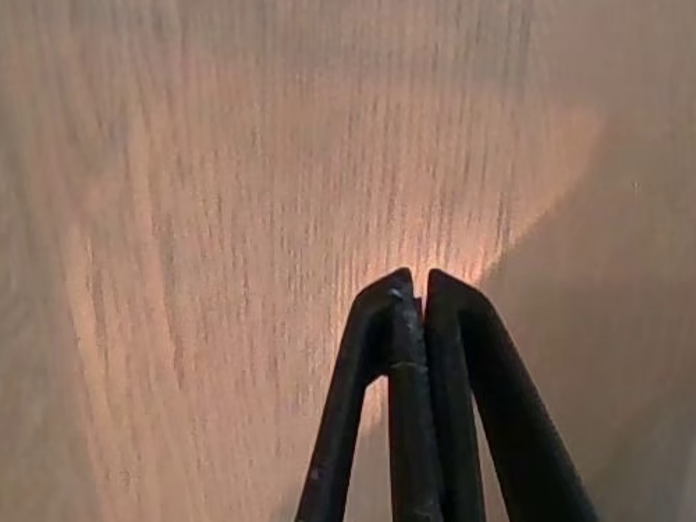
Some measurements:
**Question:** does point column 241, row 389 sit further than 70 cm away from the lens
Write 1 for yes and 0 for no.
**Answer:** 0

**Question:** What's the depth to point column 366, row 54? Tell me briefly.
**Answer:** 44.2 cm from the camera.

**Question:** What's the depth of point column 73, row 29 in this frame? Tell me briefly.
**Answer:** Roughly 42.5 cm from the viewpoint.

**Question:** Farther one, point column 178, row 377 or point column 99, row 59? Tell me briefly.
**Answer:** That would be point column 178, row 377.

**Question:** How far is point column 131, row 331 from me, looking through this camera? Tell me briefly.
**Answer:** 49.6 cm, roughly.

